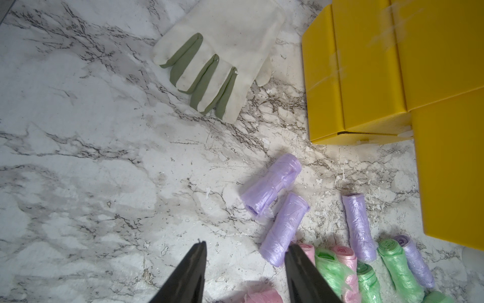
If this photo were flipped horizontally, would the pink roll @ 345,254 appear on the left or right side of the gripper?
Left.

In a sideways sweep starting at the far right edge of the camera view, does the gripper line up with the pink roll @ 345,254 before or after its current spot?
Before.

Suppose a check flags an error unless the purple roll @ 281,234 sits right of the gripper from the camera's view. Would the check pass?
Yes.

